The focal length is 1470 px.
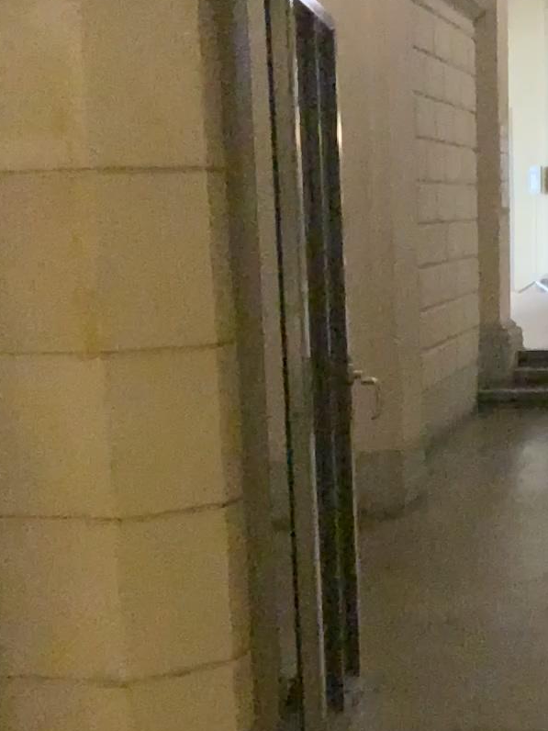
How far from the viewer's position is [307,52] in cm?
404

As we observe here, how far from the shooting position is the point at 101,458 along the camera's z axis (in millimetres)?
3440

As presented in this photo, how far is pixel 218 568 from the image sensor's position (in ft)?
11.8

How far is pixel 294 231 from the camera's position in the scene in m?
3.98

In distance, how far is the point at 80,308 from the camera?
341 cm

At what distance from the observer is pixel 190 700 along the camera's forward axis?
359 centimetres

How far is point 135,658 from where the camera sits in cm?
351
